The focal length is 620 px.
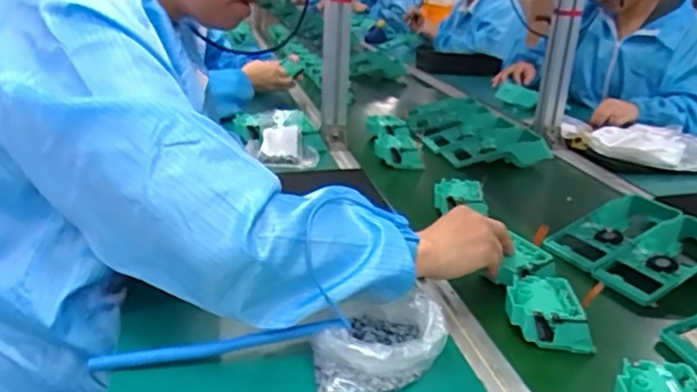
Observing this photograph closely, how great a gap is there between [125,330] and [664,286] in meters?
0.57

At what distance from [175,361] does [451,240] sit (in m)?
0.27

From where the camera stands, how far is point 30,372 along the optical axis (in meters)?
0.60

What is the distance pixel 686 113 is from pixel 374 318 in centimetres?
123.9

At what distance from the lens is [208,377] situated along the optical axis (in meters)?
0.52

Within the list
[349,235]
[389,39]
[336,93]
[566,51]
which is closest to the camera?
[349,235]

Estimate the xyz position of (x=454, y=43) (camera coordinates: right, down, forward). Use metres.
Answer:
(0.415, -0.590, 2.421)

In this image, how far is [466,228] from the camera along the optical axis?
0.61m

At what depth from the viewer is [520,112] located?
1.59m

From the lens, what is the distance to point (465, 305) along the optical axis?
63.0 centimetres

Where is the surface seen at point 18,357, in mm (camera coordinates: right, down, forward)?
(-317, 156, 596)

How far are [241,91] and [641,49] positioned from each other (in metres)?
1.06

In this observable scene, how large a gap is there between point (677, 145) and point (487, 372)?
0.87m

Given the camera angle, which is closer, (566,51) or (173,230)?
(173,230)

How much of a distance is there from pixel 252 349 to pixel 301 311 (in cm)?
5.4

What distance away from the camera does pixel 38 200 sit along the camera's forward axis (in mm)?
586

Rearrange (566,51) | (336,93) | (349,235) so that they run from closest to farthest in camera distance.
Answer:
(349,235)
(336,93)
(566,51)

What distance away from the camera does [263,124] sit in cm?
108.4

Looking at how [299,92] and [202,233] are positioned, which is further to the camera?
[299,92]

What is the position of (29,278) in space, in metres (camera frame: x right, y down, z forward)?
(-0.293, 0.076, 0.572)

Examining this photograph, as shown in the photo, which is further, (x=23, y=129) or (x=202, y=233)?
(x=23, y=129)

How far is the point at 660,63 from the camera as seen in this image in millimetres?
1620

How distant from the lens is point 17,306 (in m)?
0.57
